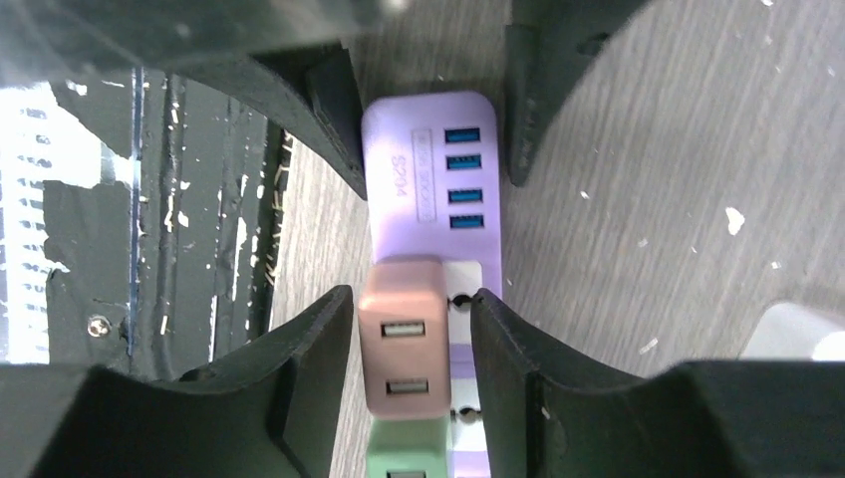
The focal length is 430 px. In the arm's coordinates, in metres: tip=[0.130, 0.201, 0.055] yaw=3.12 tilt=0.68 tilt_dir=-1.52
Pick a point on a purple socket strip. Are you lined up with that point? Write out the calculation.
Purple socket strip: pixel (426, 131)
Where the gripper would land if lowered straight down: (408, 296)
Offset right in the picture ≈ 0.006 m
Offset up in the picture ≈ 0.056 m
Picture right, in the arm's axes = (cos(yaw), sin(yaw)) = (cos(3.12), sin(3.12)) = (-1.000, 0.022)
Picture up, in the arm's axes = (-sin(yaw), cos(yaw)) = (-0.022, -1.000)
Move = offset right × picture right + offset up × picture up = 0.006 × (-1.000, 0.022) + 0.056 × (-0.022, -1.000) = (-0.007, -0.056) m
Target = tip + move = (0.130, 0.201) + (-0.007, -0.056) = (0.123, 0.145) m
Distance to move = √((-0.007)² + (-0.056)²) = 0.056 m
Lined up (within 0.02 m)? 0.056 ≥ 0.02, so no
